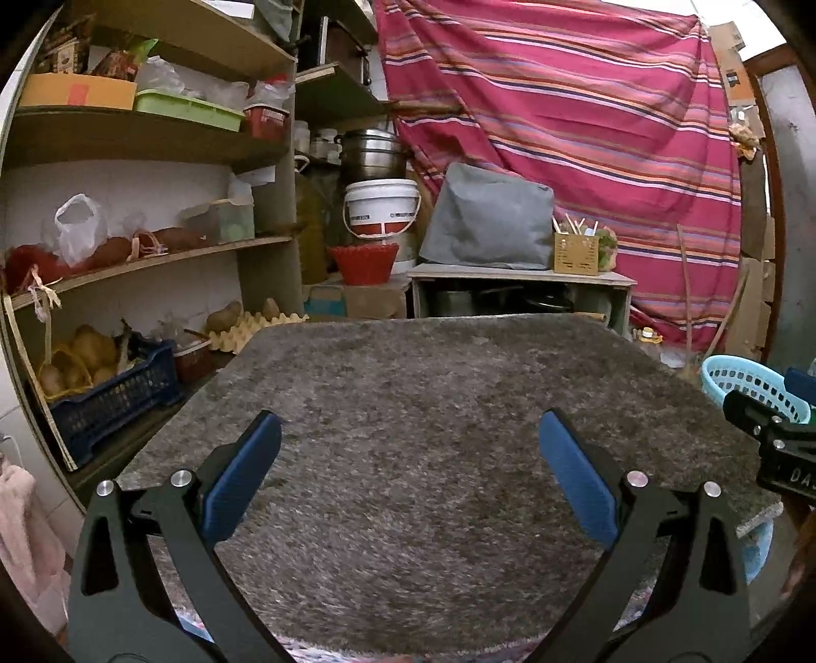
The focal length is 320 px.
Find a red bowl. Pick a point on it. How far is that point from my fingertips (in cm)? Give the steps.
Where the fingertips would meet: pixel (407, 407), depth ≈ 13.1 cm
Red bowl: pixel (363, 265), depth ≈ 99.1 cm
Ahead = object depth − fingertip depth = 99.1 − 13.1 = 86.0 cm
Right of the fingertips ≈ -14.0 cm
Down from the fingertips ≈ -22.5 cm
Total distance = √(ahead² + right² + down²) = √(86.0² + (-14.0)² + (-22.5)²) = 90.0 cm
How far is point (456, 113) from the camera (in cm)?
114.7
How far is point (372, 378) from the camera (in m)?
0.434
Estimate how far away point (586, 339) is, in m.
0.505
